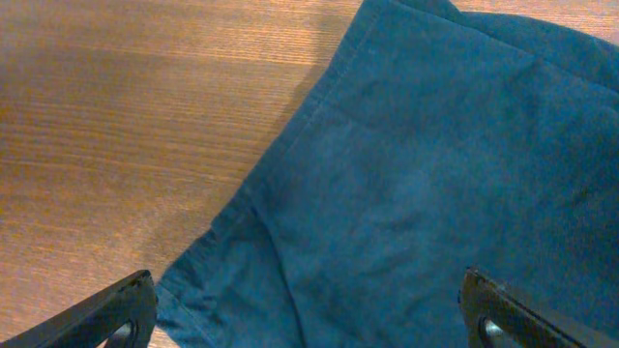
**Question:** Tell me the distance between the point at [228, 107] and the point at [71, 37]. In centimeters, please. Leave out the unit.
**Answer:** 16.9

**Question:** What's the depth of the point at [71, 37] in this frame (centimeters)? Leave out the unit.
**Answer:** 27.7

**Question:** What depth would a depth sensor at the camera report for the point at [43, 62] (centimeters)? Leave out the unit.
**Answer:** 27.0

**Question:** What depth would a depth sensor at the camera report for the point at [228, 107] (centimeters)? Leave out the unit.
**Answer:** 24.3

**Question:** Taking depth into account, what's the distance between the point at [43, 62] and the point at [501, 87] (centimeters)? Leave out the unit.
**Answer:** 37.6

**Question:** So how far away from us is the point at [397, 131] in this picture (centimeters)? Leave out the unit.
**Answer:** 22.5

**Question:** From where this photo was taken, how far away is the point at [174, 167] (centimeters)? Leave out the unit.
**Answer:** 23.0

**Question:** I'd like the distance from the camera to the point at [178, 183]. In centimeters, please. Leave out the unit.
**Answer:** 22.6

